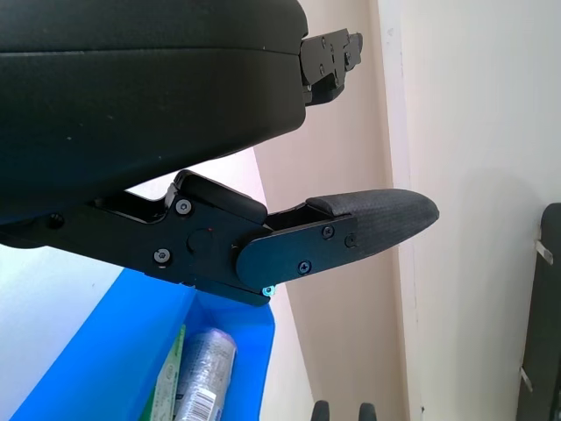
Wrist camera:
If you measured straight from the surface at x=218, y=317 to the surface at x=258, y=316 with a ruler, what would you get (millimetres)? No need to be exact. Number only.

41

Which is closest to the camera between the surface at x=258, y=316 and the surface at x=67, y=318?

surface at x=67, y=318

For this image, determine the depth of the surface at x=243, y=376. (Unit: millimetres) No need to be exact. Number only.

315

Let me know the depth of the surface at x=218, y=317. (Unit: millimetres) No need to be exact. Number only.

356

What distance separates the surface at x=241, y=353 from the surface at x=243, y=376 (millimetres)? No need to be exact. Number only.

24

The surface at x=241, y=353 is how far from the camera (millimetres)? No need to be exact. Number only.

334

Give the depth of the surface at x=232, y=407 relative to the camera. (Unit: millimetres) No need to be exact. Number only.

292

